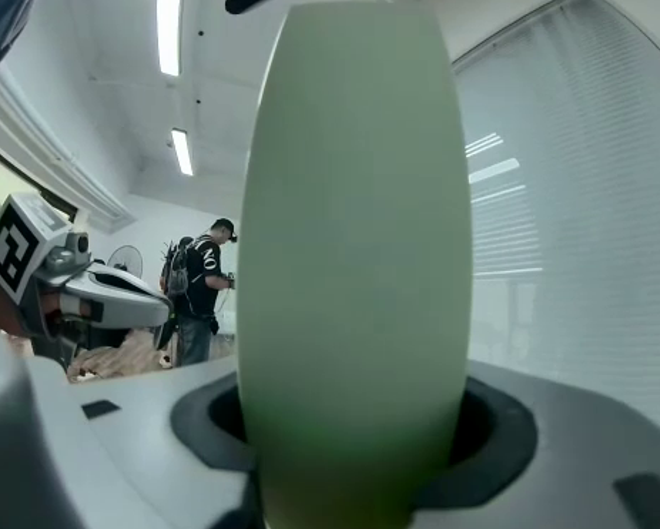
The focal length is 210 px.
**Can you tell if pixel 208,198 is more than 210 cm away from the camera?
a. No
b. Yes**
b

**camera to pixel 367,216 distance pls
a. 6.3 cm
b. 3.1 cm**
a

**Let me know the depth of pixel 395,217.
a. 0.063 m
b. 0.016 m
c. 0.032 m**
a

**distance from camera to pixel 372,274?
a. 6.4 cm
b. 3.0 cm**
a

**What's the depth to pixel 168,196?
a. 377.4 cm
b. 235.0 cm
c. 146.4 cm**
a

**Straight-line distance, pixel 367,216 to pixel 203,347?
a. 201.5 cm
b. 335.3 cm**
a

